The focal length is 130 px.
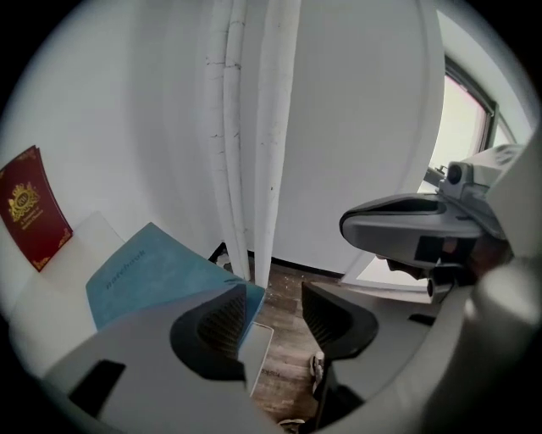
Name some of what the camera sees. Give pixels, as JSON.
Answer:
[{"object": "notebook", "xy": [152, 275]}]

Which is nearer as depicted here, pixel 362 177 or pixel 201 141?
pixel 362 177

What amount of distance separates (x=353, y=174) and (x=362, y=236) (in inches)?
19.76

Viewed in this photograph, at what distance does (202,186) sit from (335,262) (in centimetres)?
93.9

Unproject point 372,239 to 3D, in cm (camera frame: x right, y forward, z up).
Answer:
(6.6, 7.3, -1.4)

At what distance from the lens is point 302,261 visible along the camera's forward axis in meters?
0.838

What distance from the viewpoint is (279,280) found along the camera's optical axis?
2.717 ft

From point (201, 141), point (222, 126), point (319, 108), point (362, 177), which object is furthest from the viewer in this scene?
point (201, 141)

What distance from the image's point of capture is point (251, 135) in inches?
12.78

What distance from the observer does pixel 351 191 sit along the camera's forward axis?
1.639 feet

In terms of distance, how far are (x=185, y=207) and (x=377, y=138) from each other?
35.84 inches

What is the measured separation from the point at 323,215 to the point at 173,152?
757 mm

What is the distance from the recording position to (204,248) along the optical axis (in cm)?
79.6

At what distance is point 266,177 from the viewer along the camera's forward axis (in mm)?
352

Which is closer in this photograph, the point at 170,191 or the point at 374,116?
the point at 374,116

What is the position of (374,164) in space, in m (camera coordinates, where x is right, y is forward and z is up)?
(0.403, 0.408, 0.216)

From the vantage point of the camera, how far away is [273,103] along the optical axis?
0.244m

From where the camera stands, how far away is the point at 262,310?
672 millimetres
